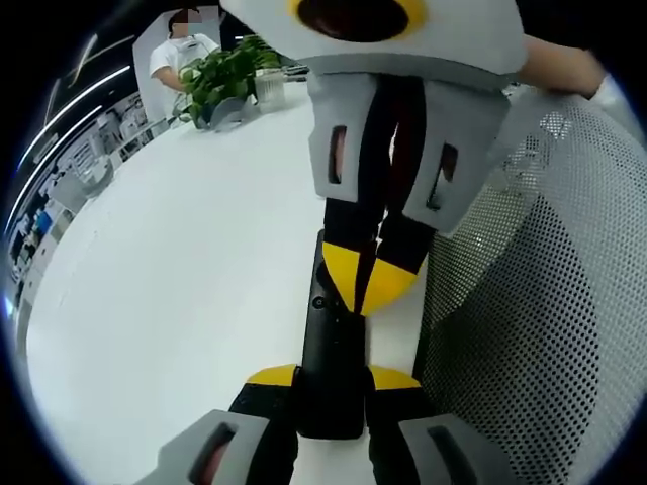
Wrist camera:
**Question:** What distance is the spot at <191, 407> from the camera at, in mm?
**Answer:** 99 mm

**Question:** Determine the distance from the spot at <191, 407> to the spot at <324, 79>. Use mm.
**Answer:** 211 mm

**Question:** Is the separation between the spot at <308, 338> and the camera under 70 mm?
**Answer:** no

**Question:** please estimate depth for the spot at <324, 79>
Use mm.
**Answer:** 67 mm

